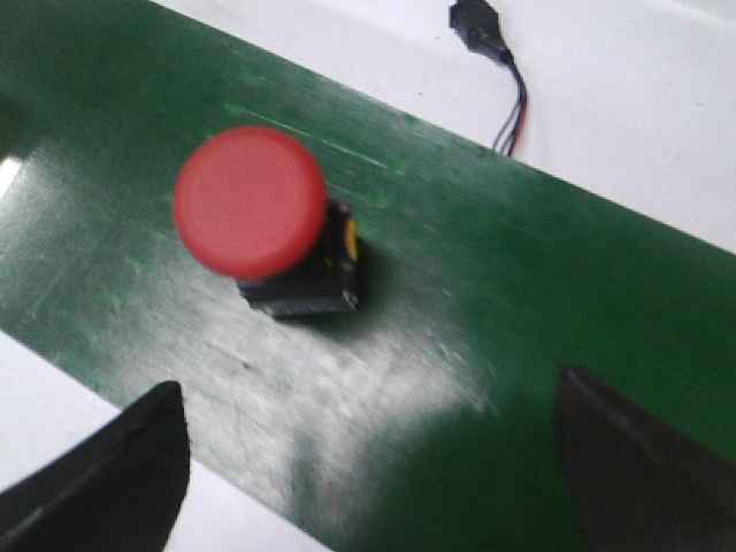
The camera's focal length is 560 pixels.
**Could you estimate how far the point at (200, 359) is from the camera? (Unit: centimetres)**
19.6

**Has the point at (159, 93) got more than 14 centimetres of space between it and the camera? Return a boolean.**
True

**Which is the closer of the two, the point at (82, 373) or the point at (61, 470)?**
point at (61, 470)

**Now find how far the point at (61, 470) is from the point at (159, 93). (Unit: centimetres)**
17.8

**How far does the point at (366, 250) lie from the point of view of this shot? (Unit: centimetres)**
20.0

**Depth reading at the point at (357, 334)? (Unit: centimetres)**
19.3

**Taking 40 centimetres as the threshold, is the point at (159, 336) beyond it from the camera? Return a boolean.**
False

